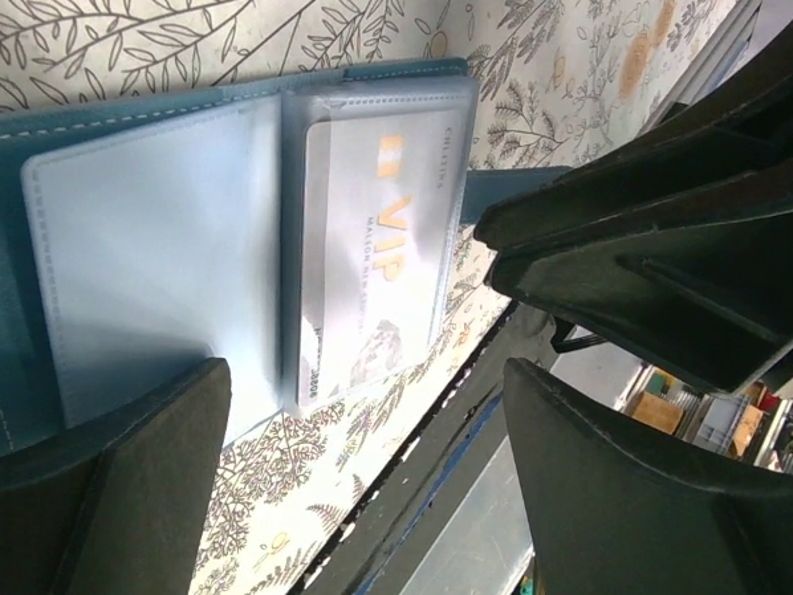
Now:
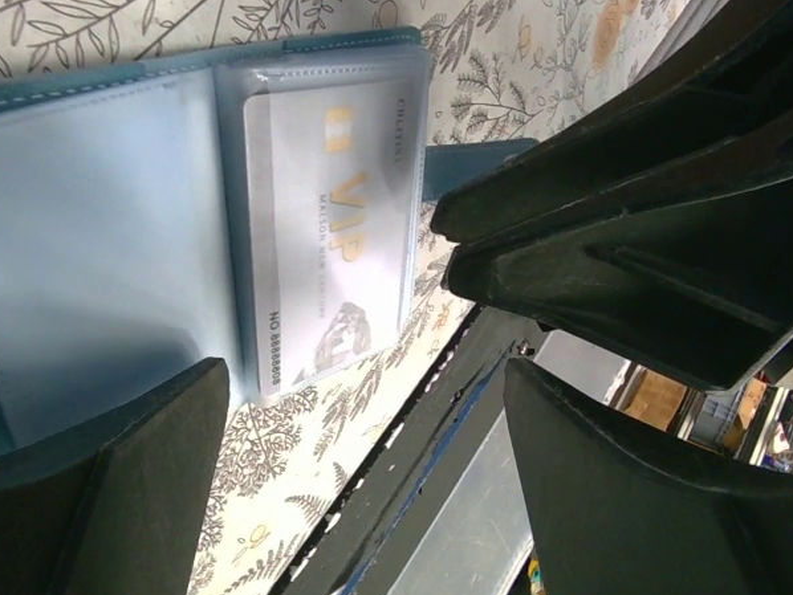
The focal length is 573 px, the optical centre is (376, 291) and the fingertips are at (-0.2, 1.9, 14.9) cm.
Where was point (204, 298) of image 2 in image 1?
[252, 312]
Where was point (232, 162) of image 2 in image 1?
[291, 184]
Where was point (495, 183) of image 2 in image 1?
[537, 198]
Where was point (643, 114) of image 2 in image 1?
[674, 148]
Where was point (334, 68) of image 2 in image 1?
[391, 97]
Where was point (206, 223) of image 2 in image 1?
[262, 242]
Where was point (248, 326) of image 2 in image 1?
[291, 340]
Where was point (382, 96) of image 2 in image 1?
[431, 124]
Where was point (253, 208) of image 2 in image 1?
[307, 229]
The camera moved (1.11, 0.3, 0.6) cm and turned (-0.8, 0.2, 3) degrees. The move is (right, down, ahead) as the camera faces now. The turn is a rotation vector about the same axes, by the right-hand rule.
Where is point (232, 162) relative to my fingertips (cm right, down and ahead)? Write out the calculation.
In image 1: (291, 184)
Lens distortion: small
With the camera's turn undone = (291, 184) rotated by (0.8, -0.2, -3) degrees = (283, 180)
Shift in x = 283 - 232 = 51 px
Pixels from centre = 283 - 376 = -93 px
Depth = (focal length * move right - pixels from centre * move ahead) / shift = (573 * 1.11 - (-93) * 0.6) / 51 = (636.03 - (-55.8)) / 51 = 691.83 / 51 = 13.6 cm
Right of the camera = (x - centre x) * depth / focal length = (232 - 376) * 13.6 / 573 = -3.4 cm
Down from the camera = (y - centre y) * depth / focal length = (162 - 291) * 13.6 / 573 = -3.1 cm
Offset = (right, down, depth) - fingertips = (-3.4, -3.1, 13.6) - (-0.2, 1.9, 14.9) = (-3.2, -5.0, -1.3) cm
If I closed now, would that point be between the fingertips? no
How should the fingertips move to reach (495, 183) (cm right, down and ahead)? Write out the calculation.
In image 1: (537, 198)
Lens distortion: small
With the camera's turn undone = (537, 198) rotated by (0.8, -0.2, -3) degrees = (530, 182)
Shift in x = 530 - 495 = 35 px
Pixels from centre = 530 - 376 = 154 px
Depth = (focal length * move right - pixels from centre * move ahead) / shift = (573 * 1.11 - 154 * 0.6) / 35 = (636.03 - 92.4) / 35 = 543.63 / 35 = 15.5 cm
Right of the camera = (x - centre x) * depth / focal length = (495 - 376) * 15.5 / 573 = 3.2 cm
Down from the camera = (y - centre y) * depth / focal length = (183 - 291) * 15.5 / 573 = -2.9 cm
Offset = (right, down, depth) - fingertips = (3.2, -2.9, 15.5) - (-0.2, 1.9, 14.9) = (3.4, -4.8, 0.6) cm
If I closed now, would that point be between the fingertips? no
